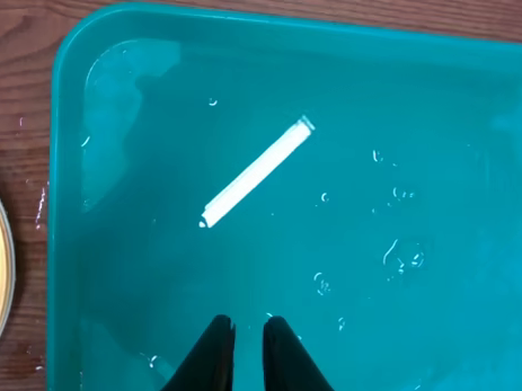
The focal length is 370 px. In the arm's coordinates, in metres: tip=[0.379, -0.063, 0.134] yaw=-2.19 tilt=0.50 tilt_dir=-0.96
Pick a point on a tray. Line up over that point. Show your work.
Tray: pixel (329, 175)
Going straight down, the gripper lands at: (209, 260)
Offset right in the image: about 0.079 m
Offset up in the image: about 0.056 m
Image right, in the arm's axes = (cos(yaw), sin(yaw)) = (cos(-2.19), sin(-2.19)) = (-0.580, -0.814)
Image up, in the arm's axes = (-sin(yaw), cos(yaw)) = (0.814, -0.580)
Move = offset right * image right + offset up * image up = 0.079 * (-0.580, -0.814) + 0.056 * (0.814, -0.580) = (0.000, -0.097) m
Target = tip + move = (0.379, -0.063) + (0.000, -0.097) = (0.379, -0.160) m
Length of the move = sqrt(0.000^2 + (-0.097)^2) = 0.097 m
Lined up before the move (within 0.02 m)? 0.097 >= 0.02, so no
